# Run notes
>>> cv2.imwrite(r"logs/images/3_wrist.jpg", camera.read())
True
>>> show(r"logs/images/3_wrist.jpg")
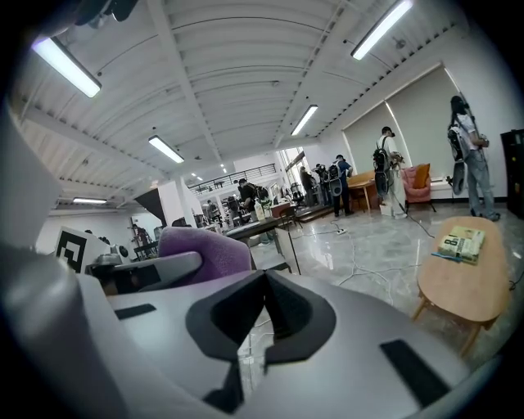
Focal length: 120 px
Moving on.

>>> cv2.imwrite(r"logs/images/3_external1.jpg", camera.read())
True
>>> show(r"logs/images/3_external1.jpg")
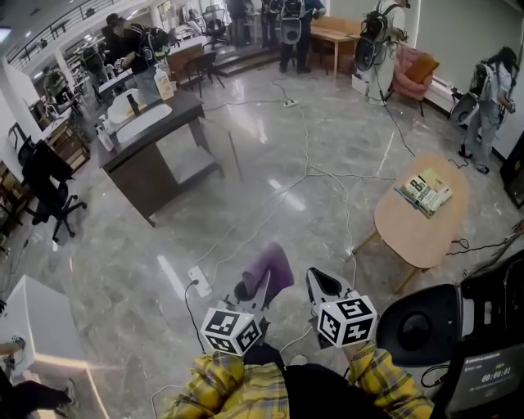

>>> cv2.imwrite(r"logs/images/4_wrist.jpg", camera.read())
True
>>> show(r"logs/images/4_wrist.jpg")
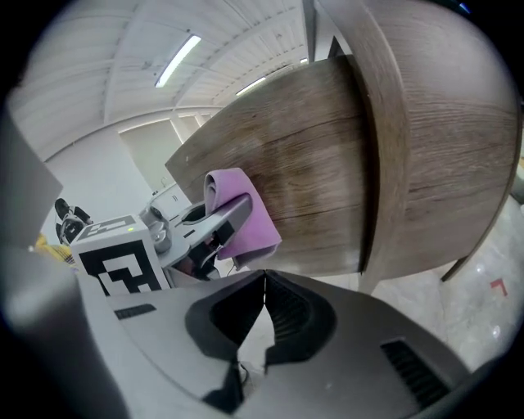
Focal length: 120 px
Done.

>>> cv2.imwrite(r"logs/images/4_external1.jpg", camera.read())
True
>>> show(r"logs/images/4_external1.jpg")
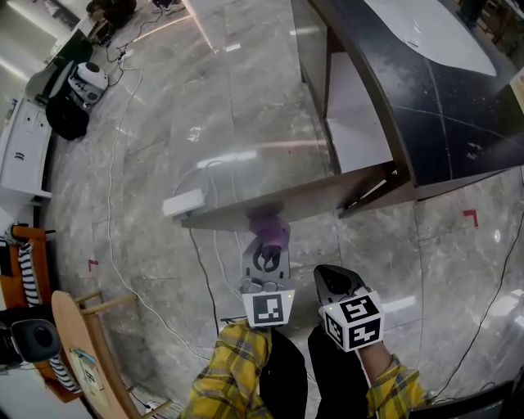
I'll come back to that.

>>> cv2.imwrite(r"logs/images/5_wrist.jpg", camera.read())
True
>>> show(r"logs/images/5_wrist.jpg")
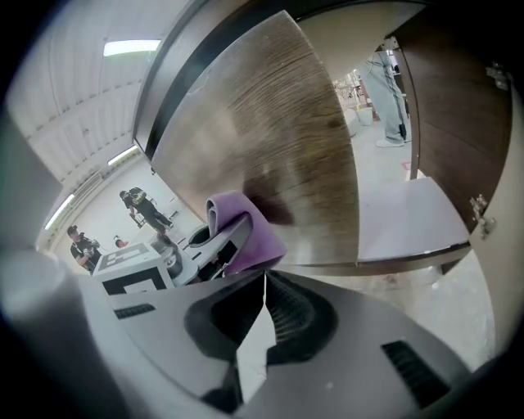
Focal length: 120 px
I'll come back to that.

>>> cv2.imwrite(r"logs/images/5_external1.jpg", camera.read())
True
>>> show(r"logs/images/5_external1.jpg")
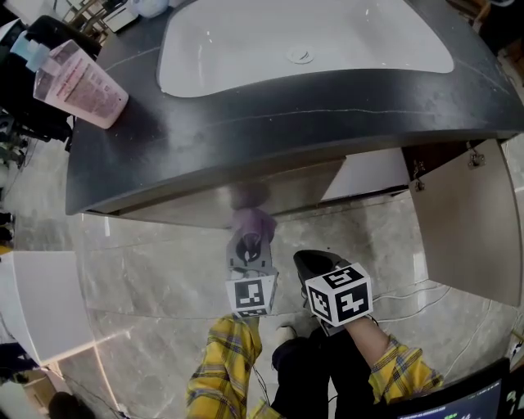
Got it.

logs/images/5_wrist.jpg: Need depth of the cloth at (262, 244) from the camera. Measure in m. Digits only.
0.20

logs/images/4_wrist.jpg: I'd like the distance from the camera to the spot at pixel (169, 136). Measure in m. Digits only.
2.54

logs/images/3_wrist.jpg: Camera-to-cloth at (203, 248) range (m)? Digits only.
0.15

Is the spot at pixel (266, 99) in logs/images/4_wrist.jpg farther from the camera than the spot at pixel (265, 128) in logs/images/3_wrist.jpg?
No

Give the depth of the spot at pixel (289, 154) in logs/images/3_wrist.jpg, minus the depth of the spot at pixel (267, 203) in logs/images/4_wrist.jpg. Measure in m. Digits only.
5.18

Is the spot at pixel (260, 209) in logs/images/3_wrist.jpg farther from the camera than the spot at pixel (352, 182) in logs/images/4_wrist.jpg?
Yes

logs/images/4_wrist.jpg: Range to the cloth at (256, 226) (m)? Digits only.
0.18

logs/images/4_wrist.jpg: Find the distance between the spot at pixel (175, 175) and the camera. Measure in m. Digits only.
0.23

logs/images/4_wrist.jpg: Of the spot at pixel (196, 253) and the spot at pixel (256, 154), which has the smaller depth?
spot at pixel (196, 253)

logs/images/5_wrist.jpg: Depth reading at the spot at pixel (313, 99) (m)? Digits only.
0.09

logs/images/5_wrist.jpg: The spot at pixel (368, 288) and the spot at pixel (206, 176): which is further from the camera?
spot at pixel (368, 288)

